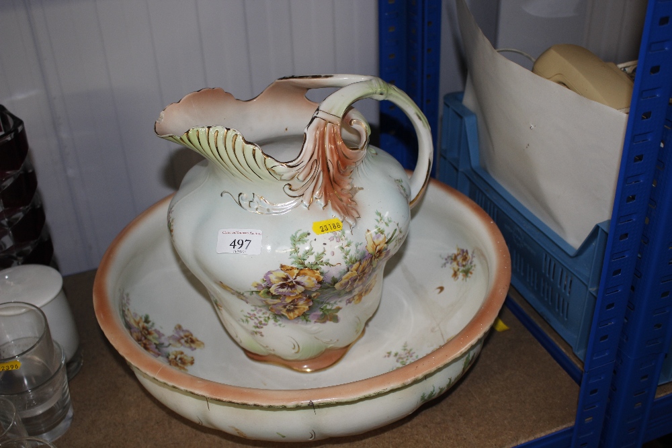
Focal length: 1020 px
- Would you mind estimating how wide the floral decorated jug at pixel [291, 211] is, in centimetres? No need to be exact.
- The floral decorated jug at pixel [291, 211]: about 27 cm.
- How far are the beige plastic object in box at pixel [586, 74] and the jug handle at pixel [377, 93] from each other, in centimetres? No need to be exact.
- Close to 25 cm.
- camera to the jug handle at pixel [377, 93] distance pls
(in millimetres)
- Estimated at 920 mm.
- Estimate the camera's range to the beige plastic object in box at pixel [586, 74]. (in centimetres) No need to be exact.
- About 104 cm from the camera.
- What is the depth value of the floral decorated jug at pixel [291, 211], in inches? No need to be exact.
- It's 36 in away.
